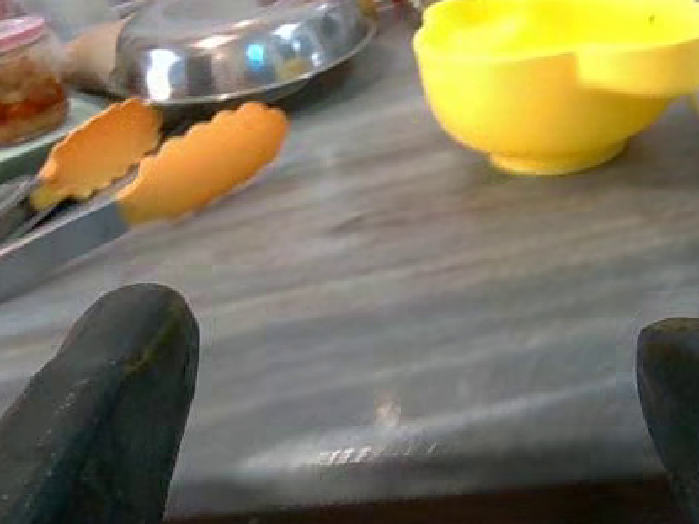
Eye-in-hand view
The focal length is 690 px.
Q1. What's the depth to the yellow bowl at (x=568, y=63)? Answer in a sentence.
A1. From the lens, the yellow bowl at (x=568, y=63) is about 22.5 centimetres away.

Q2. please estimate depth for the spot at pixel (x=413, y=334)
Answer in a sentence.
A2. The depth at the spot at pixel (x=413, y=334) is 19.4 centimetres.

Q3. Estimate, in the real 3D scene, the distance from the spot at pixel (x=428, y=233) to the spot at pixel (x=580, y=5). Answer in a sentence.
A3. The estimated distance from the spot at pixel (x=580, y=5) to the spot at pixel (x=428, y=233) is 13.4 centimetres.

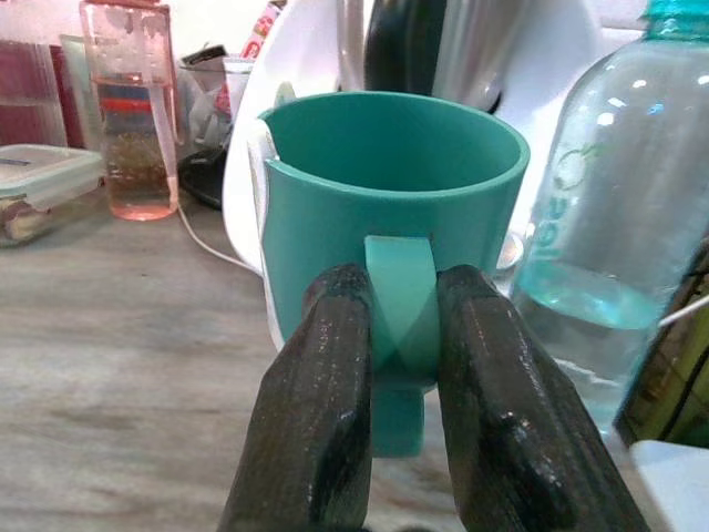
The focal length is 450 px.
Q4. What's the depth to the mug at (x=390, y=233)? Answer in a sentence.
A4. From the lens, the mug at (x=390, y=233) is about 10.3 centimetres away.

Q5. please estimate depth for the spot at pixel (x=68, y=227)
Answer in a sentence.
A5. The depth at the spot at pixel (x=68, y=227) is 44.7 centimetres.

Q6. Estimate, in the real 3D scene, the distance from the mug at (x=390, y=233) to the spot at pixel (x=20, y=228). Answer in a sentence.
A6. The estimated distance from the spot at pixel (x=20, y=228) to the mug at (x=390, y=233) is 42.1 centimetres.

